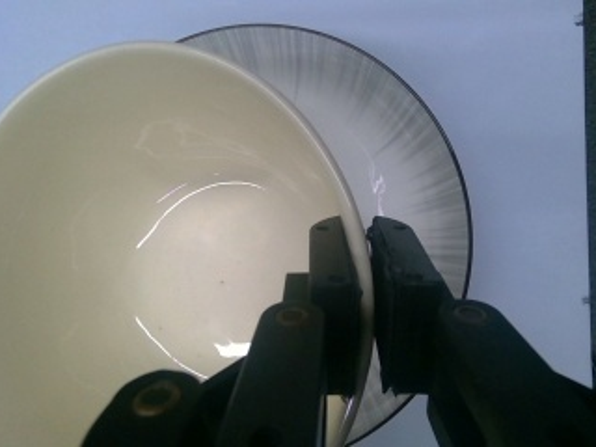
- the cream bowl located at column 133, row 252 range from camera (cm): 15.3
- point column 149, row 21 to the cream bowl located at column 133, row 252 dist (cm): 13.5
- point column 149, row 21/the grey-rimmed white saucer located at column 405, row 129 closer to camera: grey-rimmed white saucer located at column 405, row 129
- shallower of point column 239, row 265 and point column 88, row 354: point column 88, row 354
